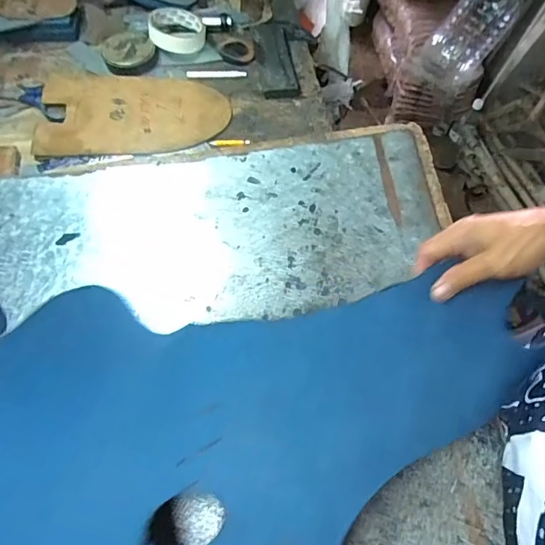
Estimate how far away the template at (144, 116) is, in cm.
65.8
